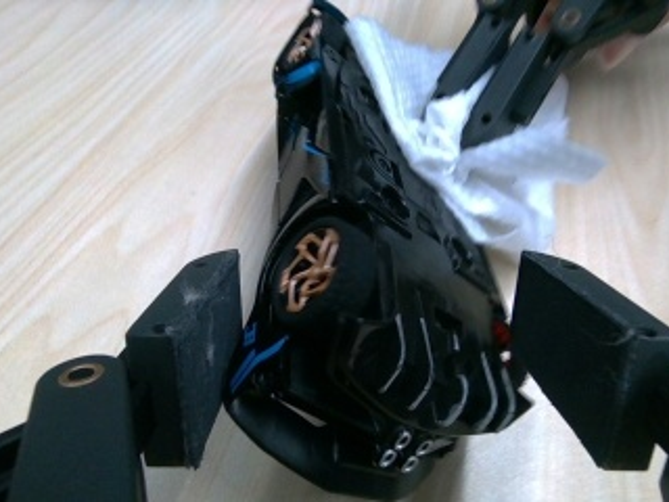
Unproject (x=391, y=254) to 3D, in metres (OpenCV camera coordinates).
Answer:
(0.010, 0.001, 0.080)

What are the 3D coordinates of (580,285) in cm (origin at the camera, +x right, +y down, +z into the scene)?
(4.3, 0.6, 7.8)

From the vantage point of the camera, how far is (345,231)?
3.10 inches

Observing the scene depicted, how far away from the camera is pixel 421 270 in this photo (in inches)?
3.28

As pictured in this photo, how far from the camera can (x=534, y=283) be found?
0.289 feet

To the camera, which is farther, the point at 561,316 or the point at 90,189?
the point at 90,189

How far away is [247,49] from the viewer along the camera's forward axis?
0.235m

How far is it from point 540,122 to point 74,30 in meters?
0.237

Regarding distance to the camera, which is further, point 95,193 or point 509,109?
point 95,193

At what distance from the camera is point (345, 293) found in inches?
2.88

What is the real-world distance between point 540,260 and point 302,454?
0.058 meters

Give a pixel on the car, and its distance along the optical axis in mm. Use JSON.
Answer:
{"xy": [366, 272], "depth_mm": 75}

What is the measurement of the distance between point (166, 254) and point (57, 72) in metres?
0.128

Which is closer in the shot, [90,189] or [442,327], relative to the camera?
[442,327]

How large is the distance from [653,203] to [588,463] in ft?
0.375

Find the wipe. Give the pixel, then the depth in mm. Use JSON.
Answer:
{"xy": [479, 157], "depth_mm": 132}

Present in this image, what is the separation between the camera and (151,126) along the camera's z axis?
0.196 m

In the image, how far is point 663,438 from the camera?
0.208ft

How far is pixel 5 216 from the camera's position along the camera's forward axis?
0.540ft
